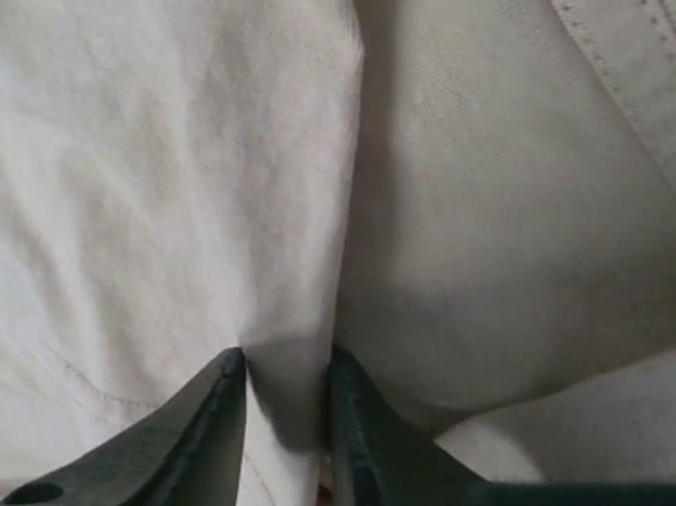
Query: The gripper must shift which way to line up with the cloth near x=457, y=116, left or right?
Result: Right
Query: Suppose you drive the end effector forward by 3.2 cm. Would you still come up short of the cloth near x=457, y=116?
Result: No
